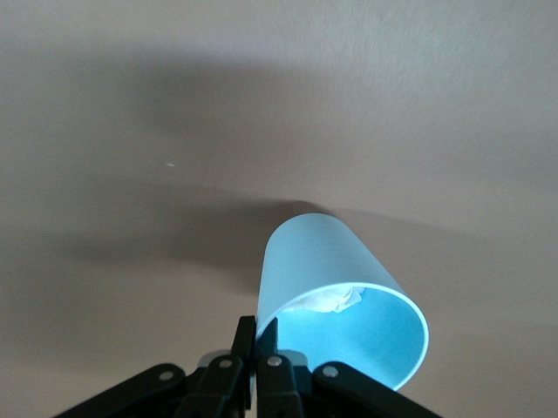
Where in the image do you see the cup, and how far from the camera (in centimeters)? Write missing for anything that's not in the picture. (331,279), 13 centimetres
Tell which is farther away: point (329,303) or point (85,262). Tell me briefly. Point (85,262) sits farther back.
